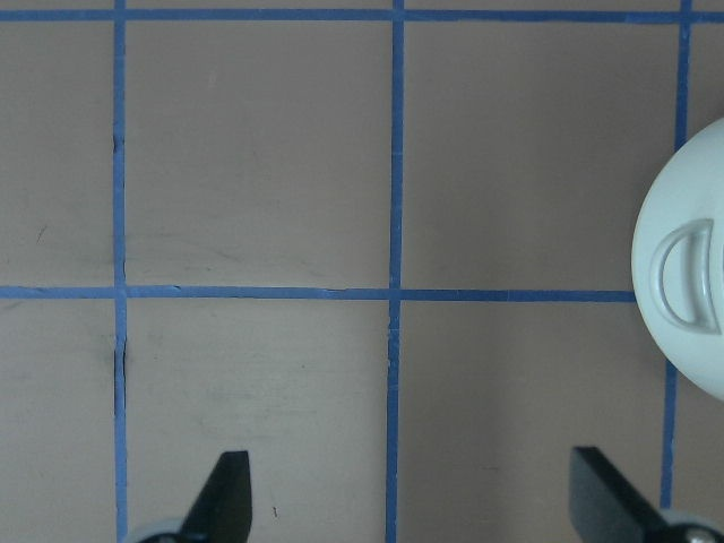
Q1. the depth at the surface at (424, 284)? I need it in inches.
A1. 17.9

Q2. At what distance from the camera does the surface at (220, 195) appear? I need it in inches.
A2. 18.0

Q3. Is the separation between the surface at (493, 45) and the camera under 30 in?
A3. Yes.

